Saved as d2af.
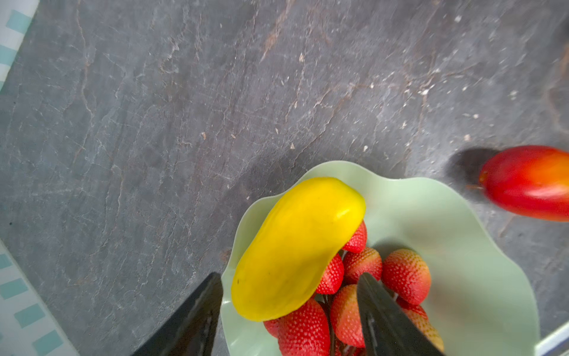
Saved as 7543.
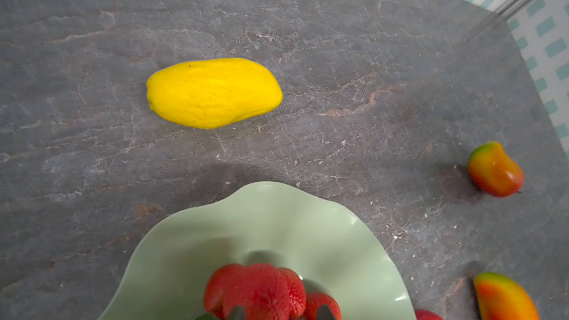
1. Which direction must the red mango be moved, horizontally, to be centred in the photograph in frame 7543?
left
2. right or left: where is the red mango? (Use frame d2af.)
right
